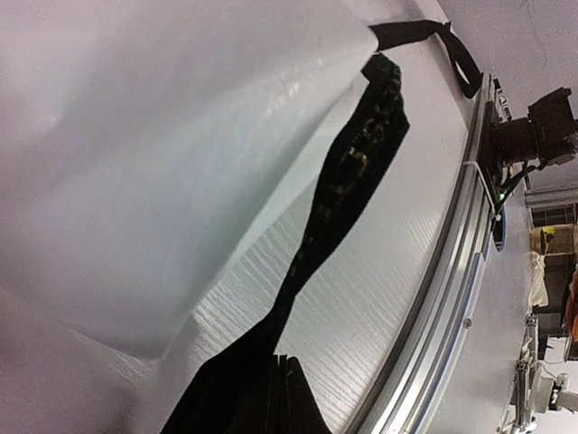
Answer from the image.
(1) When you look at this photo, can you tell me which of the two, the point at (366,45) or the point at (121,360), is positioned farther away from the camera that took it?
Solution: The point at (366,45).
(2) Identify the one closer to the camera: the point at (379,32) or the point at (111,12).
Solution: The point at (111,12).
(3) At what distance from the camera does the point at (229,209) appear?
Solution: 13.8 centimeters.
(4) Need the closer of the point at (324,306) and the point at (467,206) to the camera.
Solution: The point at (324,306).
